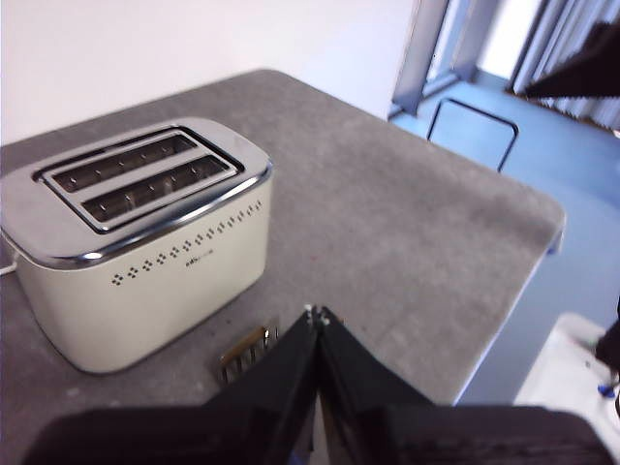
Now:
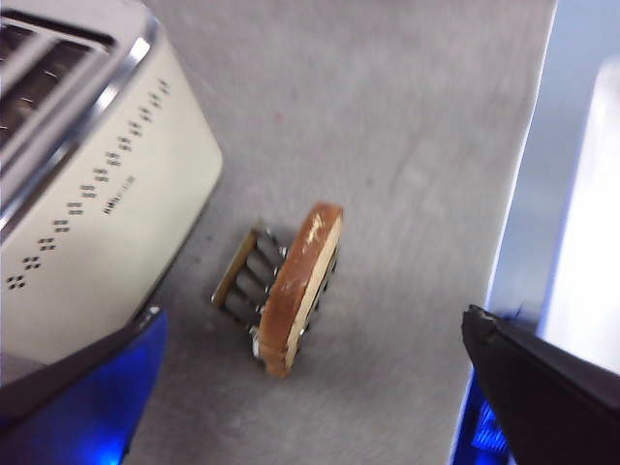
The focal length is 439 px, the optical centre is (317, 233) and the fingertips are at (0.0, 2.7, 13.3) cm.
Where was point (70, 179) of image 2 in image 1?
[182, 233]
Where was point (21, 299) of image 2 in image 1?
[112, 294]
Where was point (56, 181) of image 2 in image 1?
[175, 230]
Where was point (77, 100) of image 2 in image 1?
[206, 191]
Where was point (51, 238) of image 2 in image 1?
[151, 263]
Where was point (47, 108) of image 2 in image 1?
[187, 189]
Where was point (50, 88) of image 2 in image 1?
[191, 179]
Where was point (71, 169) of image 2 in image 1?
[186, 227]
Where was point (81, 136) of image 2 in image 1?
[200, 212]
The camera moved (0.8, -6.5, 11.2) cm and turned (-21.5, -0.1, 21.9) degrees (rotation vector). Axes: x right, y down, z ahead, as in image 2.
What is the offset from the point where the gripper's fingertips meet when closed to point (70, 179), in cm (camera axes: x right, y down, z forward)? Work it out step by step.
Same point in image 1: (182, 233)
Lens distortion: small
Corrected for the turn = (182, 233) rotated by (21.5, 0.1, -21.9) degrees = (154, 120)
Shift in x = 154 − 70 = 84 px
Pixels from centre = 154 − 317 = -163 px
Depth = (focal length × move right − pixels from centre × move ahead) ÷ shift = (439 × 0.8 − (-163) × 11.2) ÷ 84 = (351.2 − (-1825.6)) ÷ 84 = 2176.8 ÷ 84 = 25.9 cm
Right of the camera ≈ -14.4 cm
Down from the camera ≈ -3.1 cm
From the fingertips = (right, down, depth) − fingertips = (-14.4, -3.1, 25.9) − (0.0, 2.7, 13.3) = (-14.4, -5.8, 12.6) cm
Would the fingertips close on that exact spot? no
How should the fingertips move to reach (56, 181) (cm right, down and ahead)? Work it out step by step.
Same point in image 1: (175, 230)
Lens distortion: small
Corrected for the turn = (175, 230) rotated by (21.5, 0.1, -21.9) degrees = (146, 120)
Shift in x = 146 − 56 = 90 px
Pixels from centre = 146 − 317 = -171 px
Depth = (focal length × move right − pixels from centre × move ahead) ÷ shift = (439 × 0.8 − (-171) × 11.2) ÷ 90 = (351.2 − (-1915.2)) ÷ 90 = 2266.4 ÷ 90 = 25.2 cm
Right of the camera ≈ -14.8 cm
Down from the camera ≈ -2.9 cm
From the fingertips = (right, down, depth) − fingertips = (-14.8, -2.9, 25.2) − (0.0, 2.7, 13.3) = (-14.8, -5.6, 11.9) cm
Would the fingertips close on that exact spot? no
